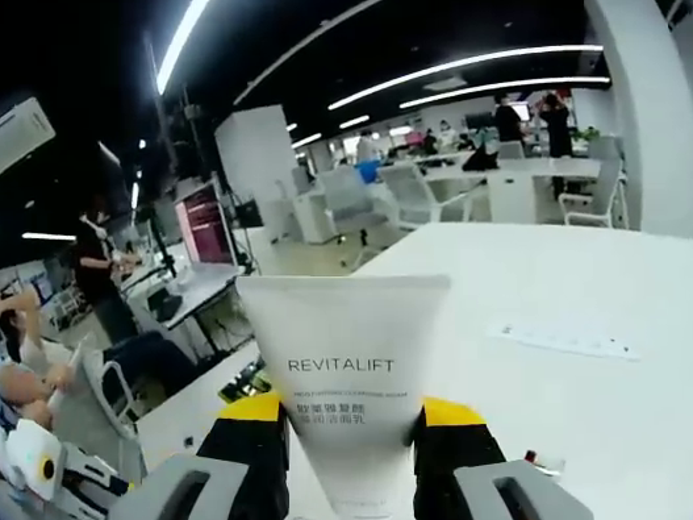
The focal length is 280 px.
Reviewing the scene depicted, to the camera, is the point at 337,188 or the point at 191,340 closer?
the point at 191,340

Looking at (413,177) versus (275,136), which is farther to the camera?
(275,136)

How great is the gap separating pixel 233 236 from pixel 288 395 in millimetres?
635

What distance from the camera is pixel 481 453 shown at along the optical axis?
0.061m

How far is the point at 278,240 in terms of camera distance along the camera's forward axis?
4.446 meters

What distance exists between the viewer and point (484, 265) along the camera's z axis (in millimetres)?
650

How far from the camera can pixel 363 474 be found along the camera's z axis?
0.093m

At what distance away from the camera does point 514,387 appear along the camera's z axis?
0.301 metres

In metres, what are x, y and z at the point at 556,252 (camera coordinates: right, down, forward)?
(0.561, -0.026, 0.590)

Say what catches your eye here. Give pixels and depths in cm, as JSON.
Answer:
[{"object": "white tube", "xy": [342, 400], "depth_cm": 8.0}]

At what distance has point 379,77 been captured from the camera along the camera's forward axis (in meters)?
4.200

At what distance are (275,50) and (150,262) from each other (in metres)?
2.924

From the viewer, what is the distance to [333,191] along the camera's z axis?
9.112ft

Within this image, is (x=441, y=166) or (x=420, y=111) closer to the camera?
(x=441, y=166)

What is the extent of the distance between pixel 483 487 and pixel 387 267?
0.755 meters

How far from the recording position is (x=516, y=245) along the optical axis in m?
0.698

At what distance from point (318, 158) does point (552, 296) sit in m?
5.293

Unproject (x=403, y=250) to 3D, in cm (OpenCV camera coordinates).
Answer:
(18.3, -3.0, 89.1)
